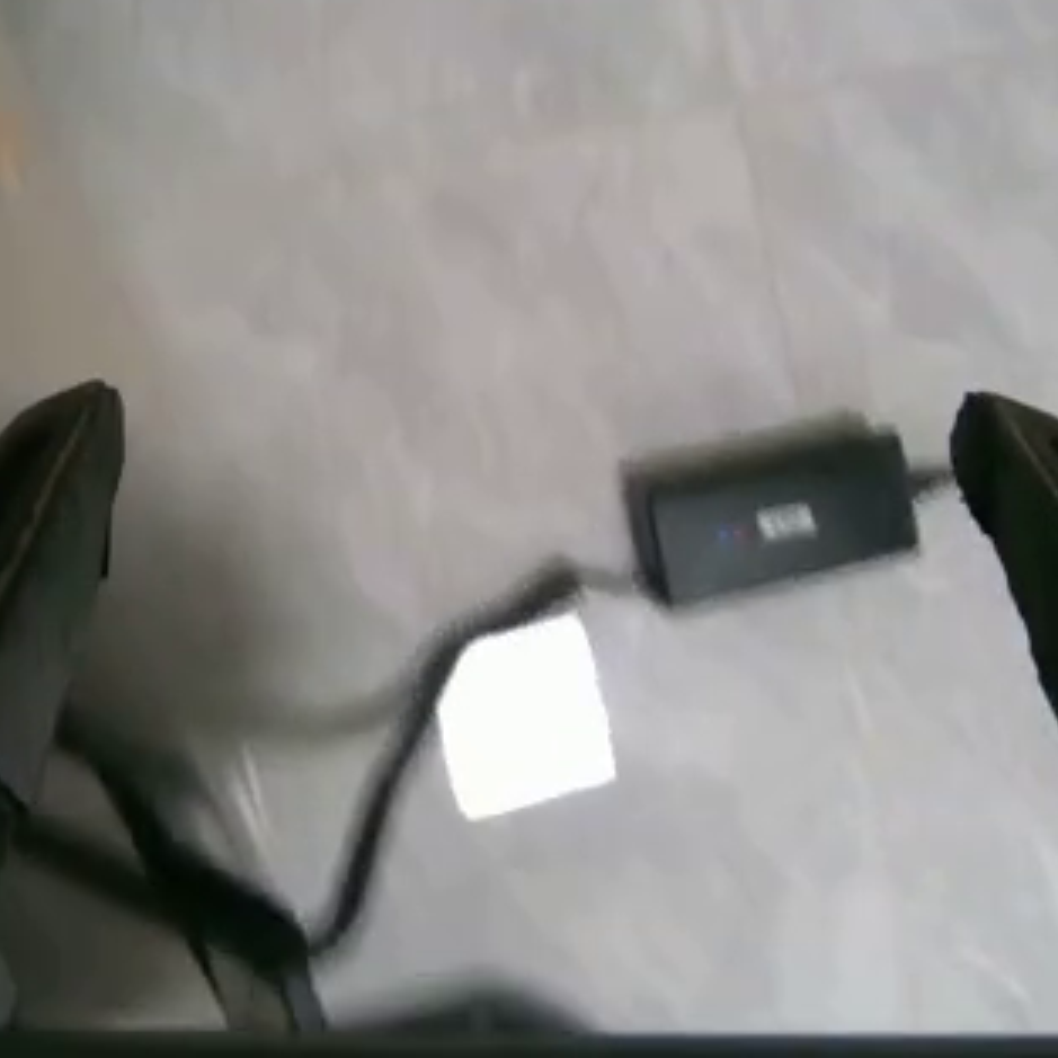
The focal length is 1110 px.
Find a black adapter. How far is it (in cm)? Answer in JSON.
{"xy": [775, 505], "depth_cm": 80.6}
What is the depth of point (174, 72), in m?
0.763
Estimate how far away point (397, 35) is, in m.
0.790
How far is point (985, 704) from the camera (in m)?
0.871
